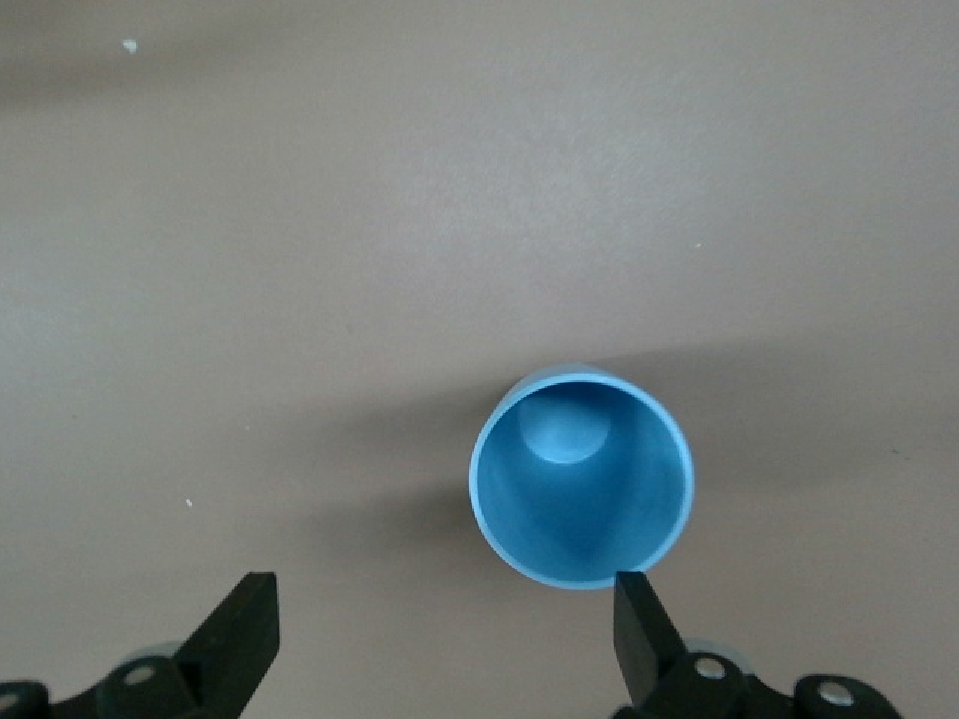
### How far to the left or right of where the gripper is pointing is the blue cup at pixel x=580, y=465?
right by 5.7 centimetres

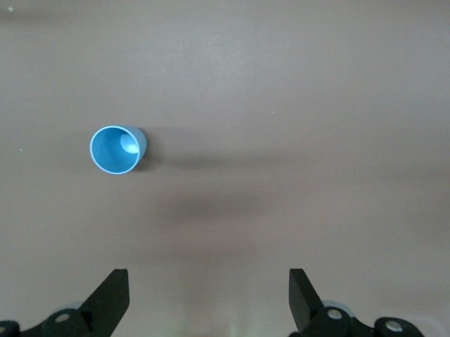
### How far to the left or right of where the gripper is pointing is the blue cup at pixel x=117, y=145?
left by 19.0 centimetres

